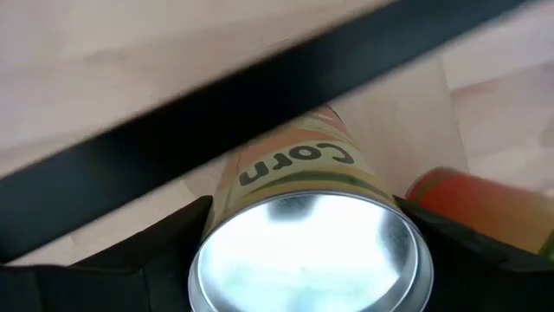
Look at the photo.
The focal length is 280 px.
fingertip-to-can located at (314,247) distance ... 2.8cm.
